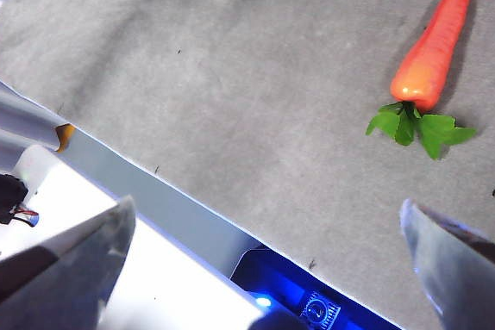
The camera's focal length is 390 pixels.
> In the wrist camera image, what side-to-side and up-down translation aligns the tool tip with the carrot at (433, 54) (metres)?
0.143 meters to the right, then 0.015 meters up
